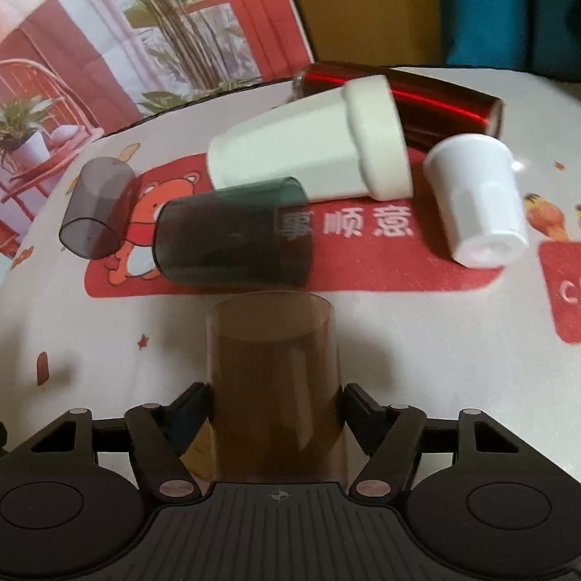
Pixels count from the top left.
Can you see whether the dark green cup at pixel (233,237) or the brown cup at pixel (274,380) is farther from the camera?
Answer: The dark green cup is deeper.
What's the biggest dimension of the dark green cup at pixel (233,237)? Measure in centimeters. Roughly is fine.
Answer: Probably 11 centimeters.
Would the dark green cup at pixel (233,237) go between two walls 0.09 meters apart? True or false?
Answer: true
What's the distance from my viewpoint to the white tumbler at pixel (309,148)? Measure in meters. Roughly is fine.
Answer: Roughly 0.19 meters.
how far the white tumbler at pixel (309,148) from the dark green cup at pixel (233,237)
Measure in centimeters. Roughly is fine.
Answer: About 8 centimeters, straight-line.
